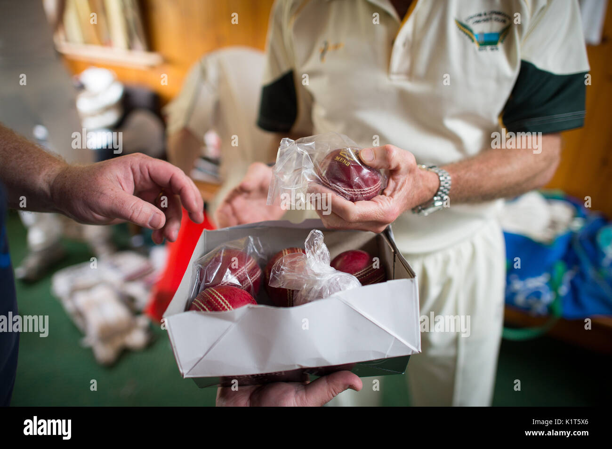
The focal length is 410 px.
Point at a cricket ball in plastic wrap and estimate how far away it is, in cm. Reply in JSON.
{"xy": [221, 299], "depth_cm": 43.1}
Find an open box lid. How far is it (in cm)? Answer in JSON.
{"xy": [294, 326], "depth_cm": 37.7}
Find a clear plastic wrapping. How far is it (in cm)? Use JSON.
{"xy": [322, 170], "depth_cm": 45.8}
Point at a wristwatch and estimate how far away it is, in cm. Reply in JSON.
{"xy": [438, 194], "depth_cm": 55.4}
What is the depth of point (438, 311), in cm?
75.7
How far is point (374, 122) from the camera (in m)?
0.666
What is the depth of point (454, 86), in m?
0.617
